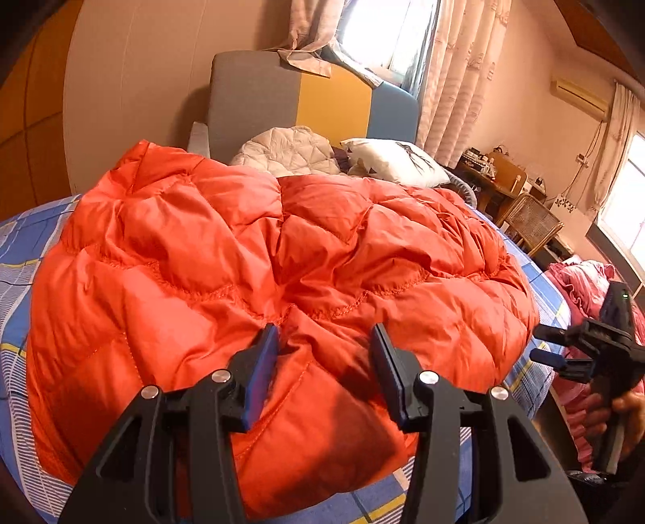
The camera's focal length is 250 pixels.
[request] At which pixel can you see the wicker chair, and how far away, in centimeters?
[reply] (530, 222), 118 cm
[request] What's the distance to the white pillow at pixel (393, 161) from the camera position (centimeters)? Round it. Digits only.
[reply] 80
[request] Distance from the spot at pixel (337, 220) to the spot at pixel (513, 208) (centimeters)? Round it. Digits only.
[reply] 182
